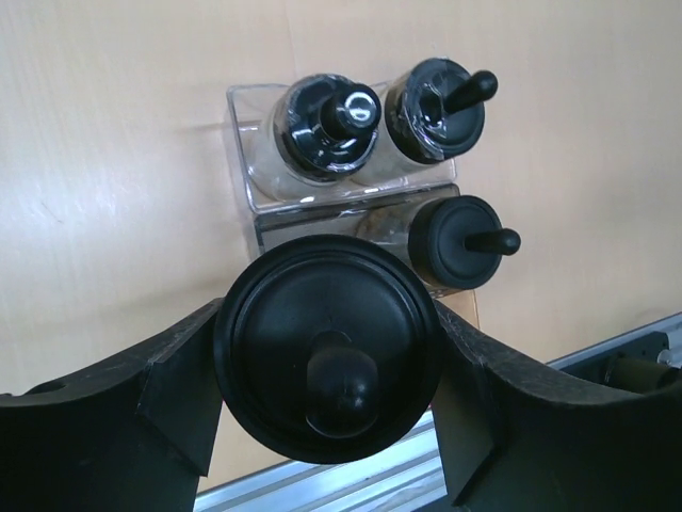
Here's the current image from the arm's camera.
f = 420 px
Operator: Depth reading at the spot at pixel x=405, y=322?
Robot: about 0.109 meters
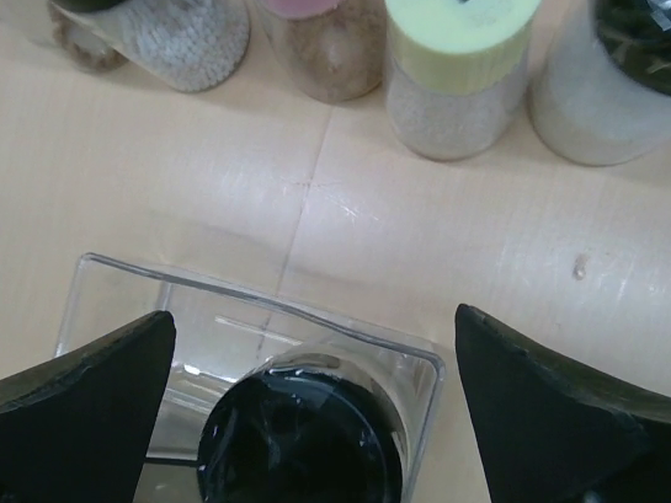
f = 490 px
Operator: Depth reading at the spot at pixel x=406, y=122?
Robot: about 0.219 meters
